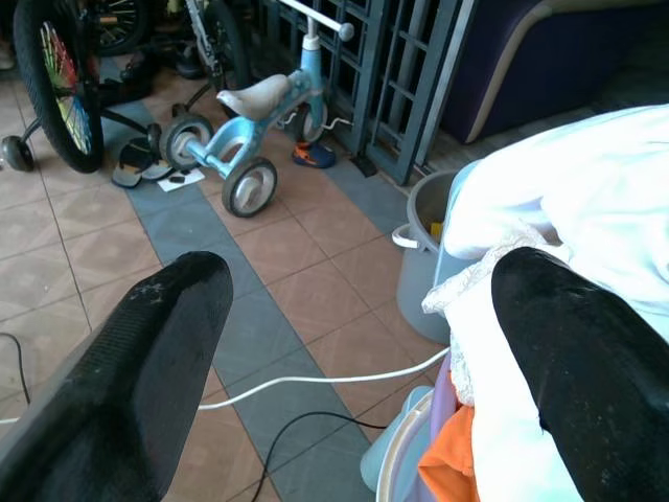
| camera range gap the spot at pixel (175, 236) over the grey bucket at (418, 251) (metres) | 0.249 |
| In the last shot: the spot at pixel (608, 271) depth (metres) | 0.188 |
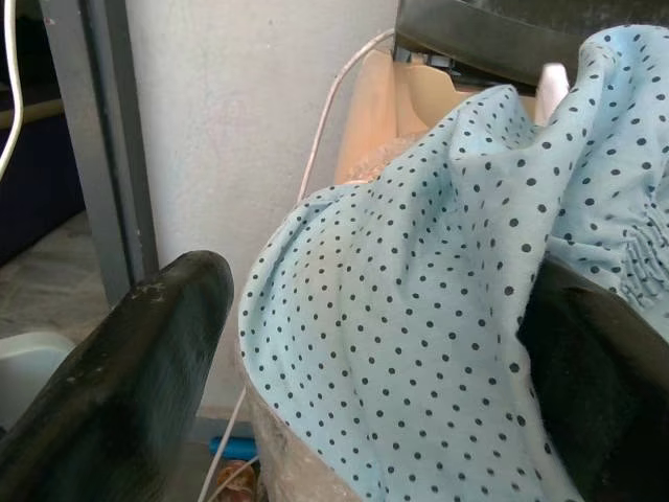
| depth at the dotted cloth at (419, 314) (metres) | 0.101 |
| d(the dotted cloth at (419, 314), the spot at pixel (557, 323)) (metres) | 0.035 |
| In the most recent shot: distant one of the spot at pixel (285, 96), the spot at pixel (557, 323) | spot at pixel (285, 96) |
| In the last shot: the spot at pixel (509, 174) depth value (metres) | 0.081 |
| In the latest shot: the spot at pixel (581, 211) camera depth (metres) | 0.090 |
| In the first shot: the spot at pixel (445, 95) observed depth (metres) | 1.221 |
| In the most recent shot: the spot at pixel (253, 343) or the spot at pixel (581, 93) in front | spot at pixel (581, 93) |
